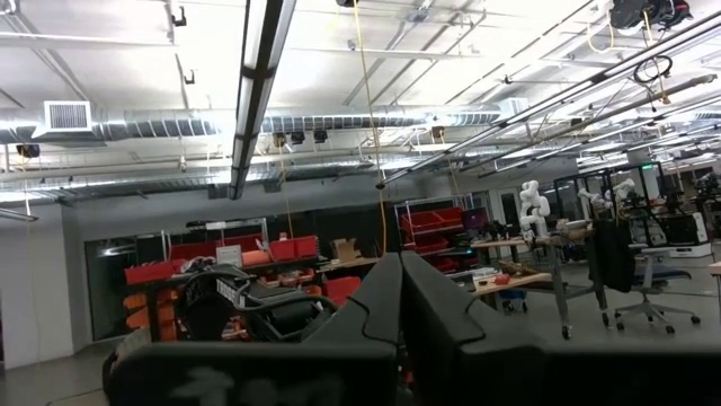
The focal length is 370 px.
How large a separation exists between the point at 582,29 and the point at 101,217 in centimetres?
635.9

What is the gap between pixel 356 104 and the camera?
4258mm

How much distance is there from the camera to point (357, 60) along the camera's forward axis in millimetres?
3456

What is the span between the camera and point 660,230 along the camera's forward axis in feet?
13.293

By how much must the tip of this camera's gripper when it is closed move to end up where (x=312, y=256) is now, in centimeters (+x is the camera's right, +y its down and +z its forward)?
(-33.3, 31.8, 227.0)

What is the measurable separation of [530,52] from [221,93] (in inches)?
125.48

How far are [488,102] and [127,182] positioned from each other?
479.5 centimetres

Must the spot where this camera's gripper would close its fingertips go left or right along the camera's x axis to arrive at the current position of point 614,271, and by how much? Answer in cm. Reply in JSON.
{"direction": "right", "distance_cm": 241.3}

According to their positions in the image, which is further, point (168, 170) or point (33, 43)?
point (168, 170)

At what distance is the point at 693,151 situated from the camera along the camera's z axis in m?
4.963

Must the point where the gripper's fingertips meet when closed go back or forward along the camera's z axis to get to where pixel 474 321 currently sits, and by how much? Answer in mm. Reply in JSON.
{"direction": "back", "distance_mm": 45}

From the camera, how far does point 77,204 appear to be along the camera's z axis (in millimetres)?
5160

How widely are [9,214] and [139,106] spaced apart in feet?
10.637

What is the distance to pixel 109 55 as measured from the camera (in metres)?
2.835

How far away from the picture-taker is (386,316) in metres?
0.067

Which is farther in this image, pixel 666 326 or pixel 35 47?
pixel 666 326

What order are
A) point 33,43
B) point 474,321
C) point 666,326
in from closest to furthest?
point 474,321 → point 33,43 → point 666,326

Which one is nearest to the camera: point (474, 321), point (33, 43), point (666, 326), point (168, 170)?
point (474, 321)

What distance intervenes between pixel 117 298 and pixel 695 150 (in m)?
8.268

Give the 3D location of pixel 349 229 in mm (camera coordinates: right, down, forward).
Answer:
(-175, 351, 5211)

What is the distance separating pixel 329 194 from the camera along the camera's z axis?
5.340 m

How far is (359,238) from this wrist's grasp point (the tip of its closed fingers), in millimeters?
5115

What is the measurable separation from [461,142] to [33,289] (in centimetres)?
623.2

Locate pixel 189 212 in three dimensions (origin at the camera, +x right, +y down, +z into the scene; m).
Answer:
(-2.480, 0.111, 5.224)

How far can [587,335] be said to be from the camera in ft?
10.756

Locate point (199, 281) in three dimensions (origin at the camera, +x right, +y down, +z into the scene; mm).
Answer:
(-260, 123, 581)

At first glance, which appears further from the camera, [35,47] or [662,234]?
[662,234]
